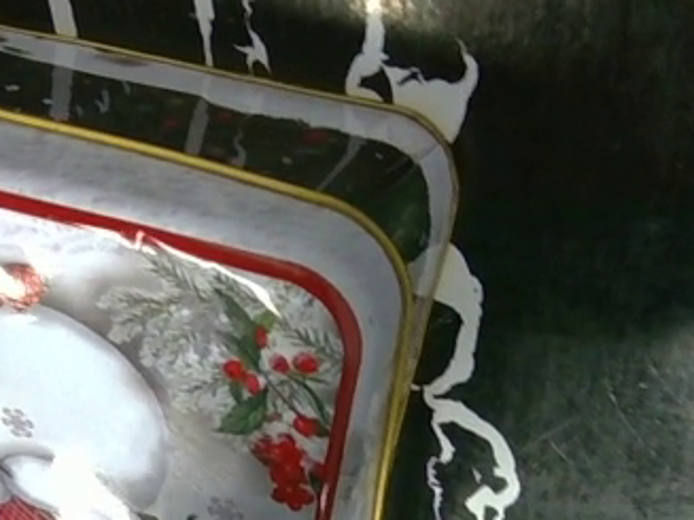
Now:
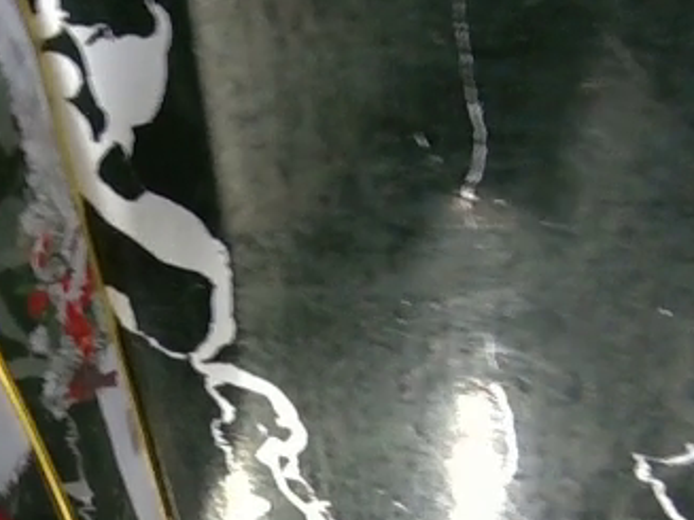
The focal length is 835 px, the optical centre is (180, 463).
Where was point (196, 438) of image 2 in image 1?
[410, 474]
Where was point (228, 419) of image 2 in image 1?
[445, 459]
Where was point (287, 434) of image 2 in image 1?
[502, 484]
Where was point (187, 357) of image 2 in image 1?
[421, 390]
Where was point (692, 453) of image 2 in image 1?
out of view
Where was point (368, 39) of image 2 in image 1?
[665, 103]
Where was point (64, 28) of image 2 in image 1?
[381, 69]
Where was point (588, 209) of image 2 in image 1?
out of view
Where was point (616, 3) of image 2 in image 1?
out of view
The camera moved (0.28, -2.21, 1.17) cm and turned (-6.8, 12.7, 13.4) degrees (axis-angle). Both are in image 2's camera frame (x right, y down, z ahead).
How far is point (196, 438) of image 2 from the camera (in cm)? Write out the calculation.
In image 1: (410, 474)
Lens distortion: small
Corrected for the turn = (410, 474) rotated by (6.8, -12.7, -13.4) degrees = (207, 345)
Shift in y = 345 - 438 = -93 px
Pixels from centre = 345 - 463 = -118 px
Depth = (focal length * move down - pixels from centre * move ahead) / shift = (835 * (-2.21) - (-118) * 1.17) / (-93) = (-1845.35 - (-138.06)) / (-93) = -1707.29 / (-93) = 18.4 cm
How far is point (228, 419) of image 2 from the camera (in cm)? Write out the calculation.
In image 1: (445, 459)
Lens distortion: small
Corrected for the turn = (445, 459) rotated by (6.8, -12.7, -13.4) degrees = (236, 324)
Shift in y = 324 - 419 = -95 px
Pixels from centre = 324 - 463 = -139 px
Depth = (focal length * move down - pixels from centre * move ahead) / shift = (835 * (-2.21) - (-139) * 1.17) / (-95) = (-1845.35 - (-162.63)) / (-95) = -1682.72 / (-95) = 17.7 cm
